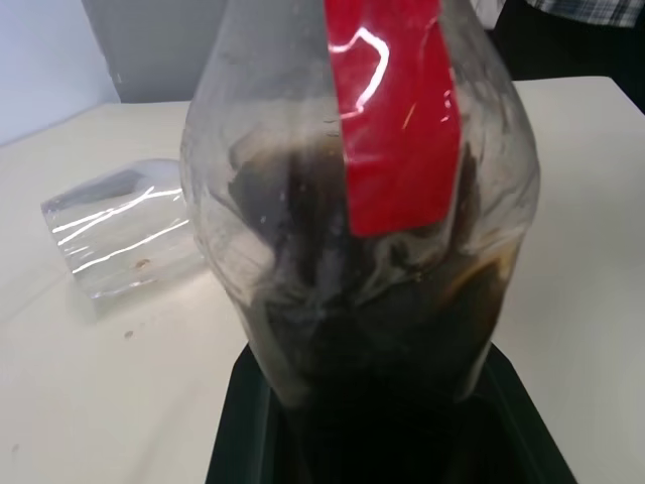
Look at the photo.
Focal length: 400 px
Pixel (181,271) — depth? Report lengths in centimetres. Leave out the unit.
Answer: 24.7
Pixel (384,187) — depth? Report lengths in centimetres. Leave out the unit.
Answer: 8.2
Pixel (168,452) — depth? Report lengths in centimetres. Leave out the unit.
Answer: 15.4
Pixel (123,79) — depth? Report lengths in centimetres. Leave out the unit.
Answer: 69.2
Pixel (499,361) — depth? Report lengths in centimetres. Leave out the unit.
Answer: 7.2
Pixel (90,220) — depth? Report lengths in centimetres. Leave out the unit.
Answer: 21.6
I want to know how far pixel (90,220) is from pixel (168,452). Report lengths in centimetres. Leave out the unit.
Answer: 13.2
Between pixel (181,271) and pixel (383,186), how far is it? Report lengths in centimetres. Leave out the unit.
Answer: 19.6
